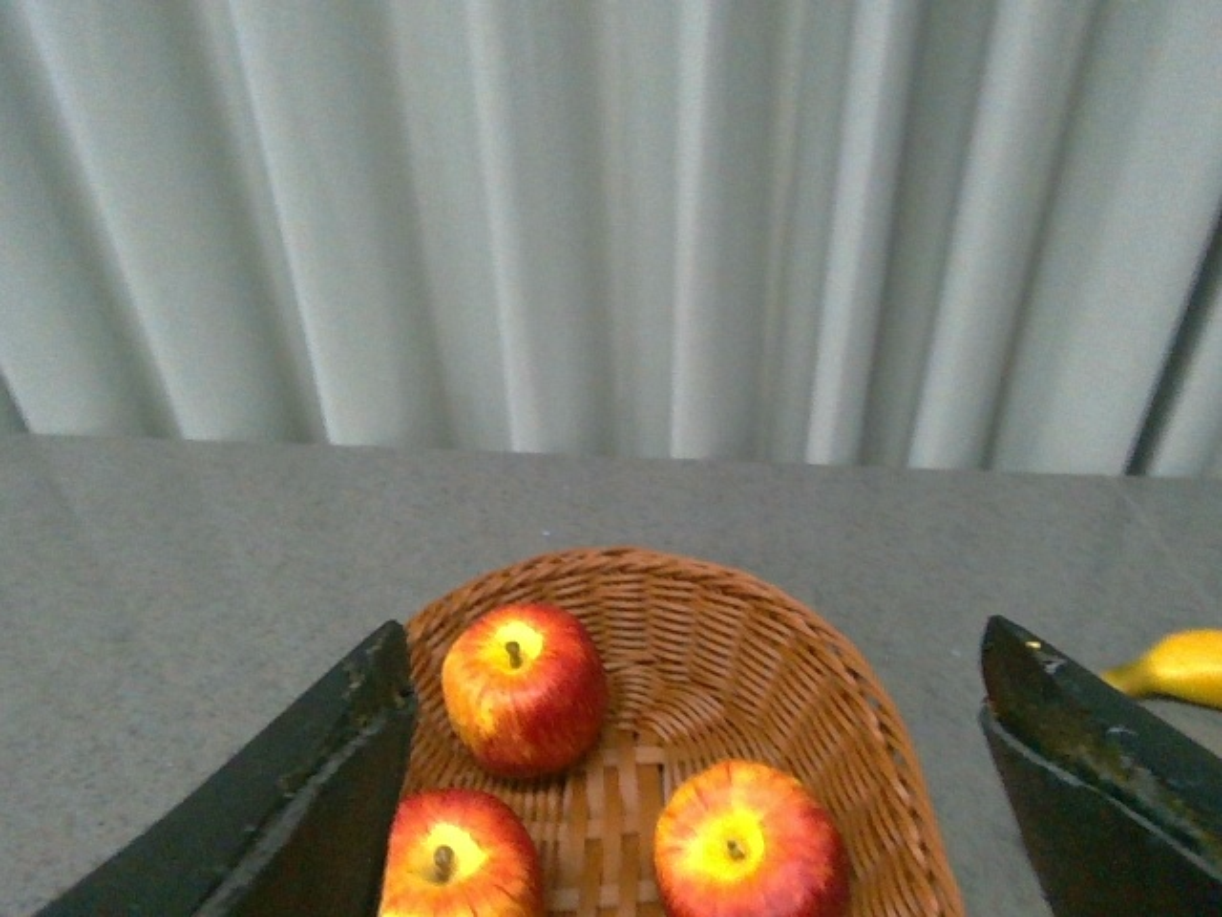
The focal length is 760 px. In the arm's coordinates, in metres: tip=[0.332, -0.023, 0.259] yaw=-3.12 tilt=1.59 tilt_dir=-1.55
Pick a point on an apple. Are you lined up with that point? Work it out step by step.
Apple: pixel (745, 841)
Spot straight below the gripper: below the picture
Offset right in the picture: about 0.034 m
Offset up in the picture: about 0.086 m
Picture right, in the arm's axes = (cos(yaw), sin(yaw)) = (cos(-3.12), sin(-3.12)) = (-1.000, -0.022)
Picture up, in the arm's axes = (-sin(yaw), cos(yaw)) = (0.022, -1.000)
Move = offset right * picture right + offset up * picture up = 0.034 * (-1.000, -0.022) + 0.086 * (0.022, -1.000) = (-0.032, -0.087) m
Target = tip + move = (0.332, -0.023) + (-0.032, -0.087) = (0.300, -0.110) m
Length of the move = sqrt((-0.032)^2 + (-0.087)^2) = 0.093 m
Lined up (within 0.02 m)? 0.093 >= 0.02, so no
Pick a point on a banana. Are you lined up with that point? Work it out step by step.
Banana: pixel (1180, 667)
Spot straight below the gripper: below the picture
Offset right in the picture: about 0.277 m
Offset up in the picture: about 0.208 m
Picture right, in the arm's axes = (cos(yaw), sin(yaw)) = (cos(-3.12), sin(-3.12)) = (-1.000, -0.022)
Picture up, in the arm's axes = (-sin(yaw), cos(yaw)) = (0.022, -1.000)
Move = offset right * picture right + offset up * picture up = 0.277 * (-1.000, -0.022) + 0.208 * (0.022, -1.000) = (-0.272, -0.214) m
Target = tip + move = (0.332, -0.023) + (-0.272, -0.214) = (0.060, -0.237) m
Length of the move = sqrt((-0.272)^2 + (-0.214)^2) = 0.346 m
Lined up (within 0.02 m)? 0.346 >= 0.02, so no
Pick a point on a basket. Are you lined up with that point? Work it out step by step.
Basket: pixel (722, 669)
Spot straight below the gripper: below the picture
Offset right in the picture: about 0.043 m
Offset up in the picture: about 0.207 m
Picture right, in the arm's axes = (cos(yaw), sin(yaw)) = (cos(-3.12), sin(-3.12)) = (-1.000, -0.022)
Picture up, in the arm's axes = (-sin(yaw), cos(yaw)) = (0.022, -1.000)
Move = offset right * picture right + offset up * picture up = 0.043 * (-1.000, -0.022) + 0.207 * (0.022, -1.000) = (-0.038, -0.208) m
Target = tip + move = (0.332, -0.023) + (-0.038, -0.208) = (0.294, -0.231) m
Length of the move = sqrt((-0.038)^2 + (-0.208)^2) = 0.211 m
Lined up (within 0.02 m)? 0.211 >= 0.02, so no
